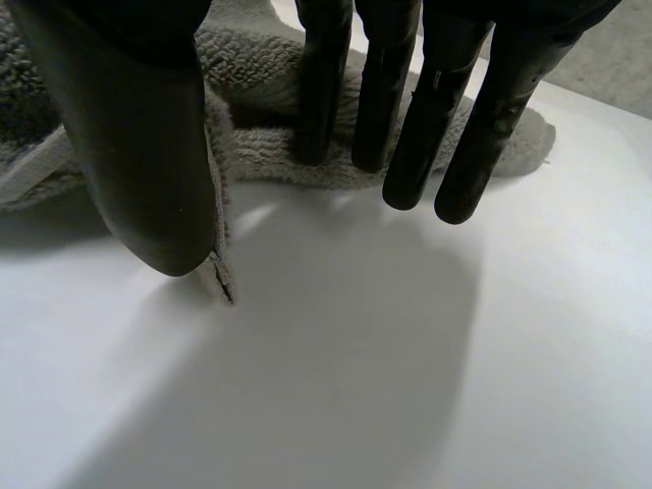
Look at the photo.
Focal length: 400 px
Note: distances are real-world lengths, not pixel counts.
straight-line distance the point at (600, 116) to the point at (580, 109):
1 inch
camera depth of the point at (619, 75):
22 inches
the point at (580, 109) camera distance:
20 inches
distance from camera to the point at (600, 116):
19 inches
